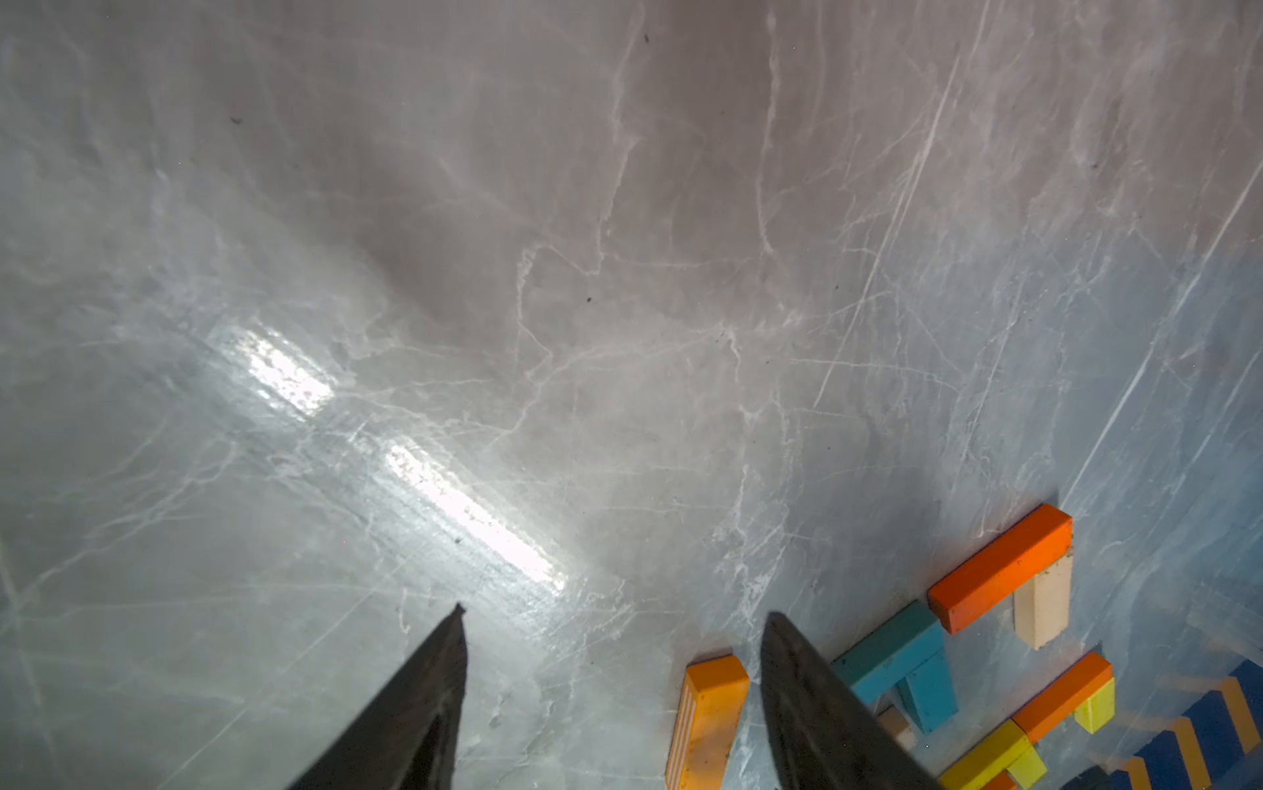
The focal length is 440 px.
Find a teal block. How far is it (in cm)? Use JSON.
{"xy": [910, 637], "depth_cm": 25.0}
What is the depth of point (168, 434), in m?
0.117
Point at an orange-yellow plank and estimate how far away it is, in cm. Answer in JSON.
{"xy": [717, 681], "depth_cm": 21.3}
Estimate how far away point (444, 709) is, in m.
0.079
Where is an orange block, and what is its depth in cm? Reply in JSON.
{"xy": [1037, 541], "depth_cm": 25.3}
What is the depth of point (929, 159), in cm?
15.6
